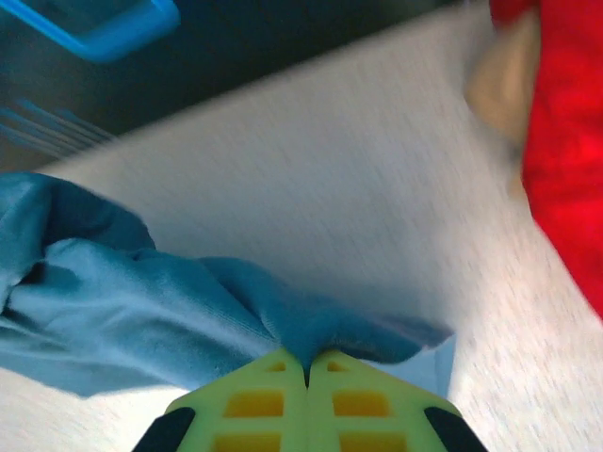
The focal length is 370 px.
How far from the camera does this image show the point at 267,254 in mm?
442

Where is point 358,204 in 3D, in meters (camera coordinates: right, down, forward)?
(0.061, -0.028, 0.407)

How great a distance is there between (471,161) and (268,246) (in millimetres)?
240

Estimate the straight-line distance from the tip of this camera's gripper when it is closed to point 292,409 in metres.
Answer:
0.031

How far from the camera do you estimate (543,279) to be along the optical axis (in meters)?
0.329

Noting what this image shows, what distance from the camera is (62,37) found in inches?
14.28

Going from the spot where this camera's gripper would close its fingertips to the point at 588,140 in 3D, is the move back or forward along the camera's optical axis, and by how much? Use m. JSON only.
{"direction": "forward", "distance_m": 0.145}

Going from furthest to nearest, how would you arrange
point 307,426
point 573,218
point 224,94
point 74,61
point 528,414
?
point 224,94
point 74,61
point 528,414
point 573,218
point 307,426

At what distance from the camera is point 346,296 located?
397 millimetres

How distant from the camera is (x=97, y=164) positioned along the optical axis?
584 millimetres

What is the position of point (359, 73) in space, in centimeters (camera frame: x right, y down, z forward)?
(6.6, -18.3, 43.1)

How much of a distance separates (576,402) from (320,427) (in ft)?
1.170

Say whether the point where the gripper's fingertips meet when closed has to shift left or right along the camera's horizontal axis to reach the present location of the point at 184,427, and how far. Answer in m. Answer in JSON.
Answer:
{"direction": "left", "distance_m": 0.020}

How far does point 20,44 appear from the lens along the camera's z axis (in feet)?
1.198

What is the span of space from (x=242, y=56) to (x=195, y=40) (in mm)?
55

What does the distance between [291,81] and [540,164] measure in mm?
311

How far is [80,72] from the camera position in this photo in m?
0.411

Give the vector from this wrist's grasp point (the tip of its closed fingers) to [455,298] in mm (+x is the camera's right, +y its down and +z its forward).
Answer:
(146, 32, 262)

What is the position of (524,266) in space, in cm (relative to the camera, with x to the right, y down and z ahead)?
(20.4, 3.3, 33.7)

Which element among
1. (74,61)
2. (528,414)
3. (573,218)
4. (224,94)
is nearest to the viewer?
(573,218)

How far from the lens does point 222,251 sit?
1.531ft

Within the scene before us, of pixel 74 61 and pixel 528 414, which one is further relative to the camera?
pixel 74 61

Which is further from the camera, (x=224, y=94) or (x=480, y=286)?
(x=224, y=94)

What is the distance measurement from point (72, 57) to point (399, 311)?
0.436 meters

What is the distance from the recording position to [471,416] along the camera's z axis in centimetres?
33.5

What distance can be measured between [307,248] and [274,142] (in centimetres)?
14.2
